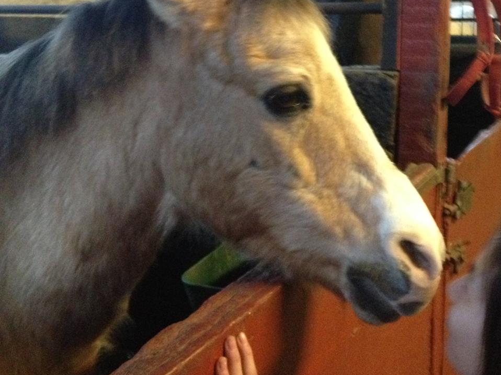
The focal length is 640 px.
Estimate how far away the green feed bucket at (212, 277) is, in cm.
157.4
